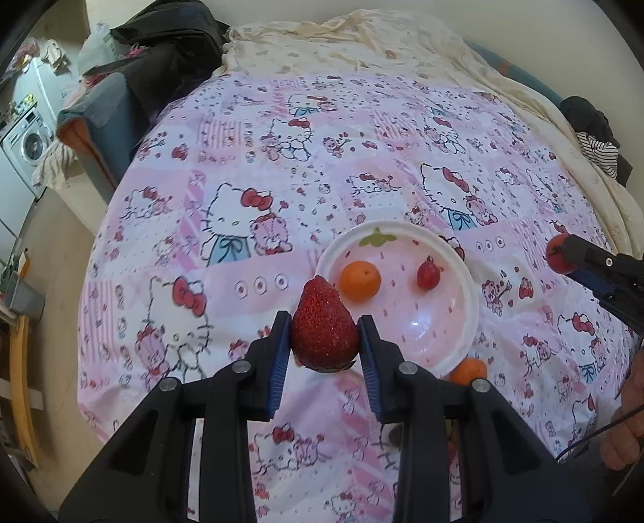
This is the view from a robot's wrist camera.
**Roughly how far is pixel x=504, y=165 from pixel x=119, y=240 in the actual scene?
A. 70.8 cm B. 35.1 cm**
A.

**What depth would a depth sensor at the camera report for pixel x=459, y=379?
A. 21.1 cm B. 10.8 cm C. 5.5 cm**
A.

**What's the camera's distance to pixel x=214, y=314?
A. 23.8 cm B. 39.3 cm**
A.

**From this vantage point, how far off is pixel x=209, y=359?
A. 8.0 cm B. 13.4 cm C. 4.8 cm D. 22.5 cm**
D.

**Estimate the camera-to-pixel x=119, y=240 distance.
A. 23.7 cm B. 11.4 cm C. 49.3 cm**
A.

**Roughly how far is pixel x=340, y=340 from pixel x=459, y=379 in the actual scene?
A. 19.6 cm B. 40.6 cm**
A.

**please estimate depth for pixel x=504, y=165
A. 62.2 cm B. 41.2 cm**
B.

